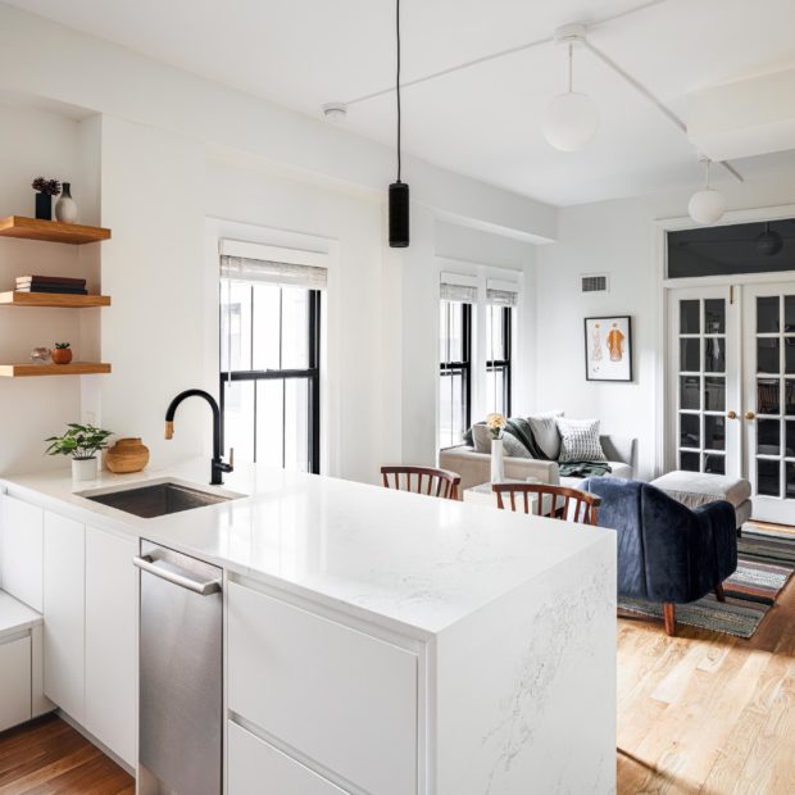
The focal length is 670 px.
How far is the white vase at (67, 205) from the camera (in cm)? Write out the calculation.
Endpoints: (67, 182), (64, 223)
Physical span ≈ 17.5 cm
Span in the image = sqrt((67 - 64)^2 + (223 - 182)^2) = 41 px
Depth = focal length * physical span / span in the image = 670 * 17.5 / 41 = 286.0 cm
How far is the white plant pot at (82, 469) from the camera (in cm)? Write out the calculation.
Endpoints: (71, 469), (97, 469)
Physical span ≈ 10.6 cm
Span in the image = 97 - 71 = 26 px
Depth = focal length * physical span / span in the image = 670 * 10.6 / 26 = 273.2 cm
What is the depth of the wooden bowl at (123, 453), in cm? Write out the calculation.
Endpoints: (104, 455), (149, 455)
Physical span ≈ 19.7 cm
Span in the image = 149 - 104 = 45 px
Depth = focal length * physical span / span in the image = 670 * 19.7 / 45 = 293.3 cm
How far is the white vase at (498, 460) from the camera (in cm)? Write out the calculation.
Endpoints: (496, 438), (497, 483)
Physical span ≈ 29.0 cm
Span in the image = sqrt((497 - 496)^2 + (483 - 438)^2) = 45 px
Depth = focal length * physical span / span in the image = 670 * 29.0 / 45 = 431.8 cm
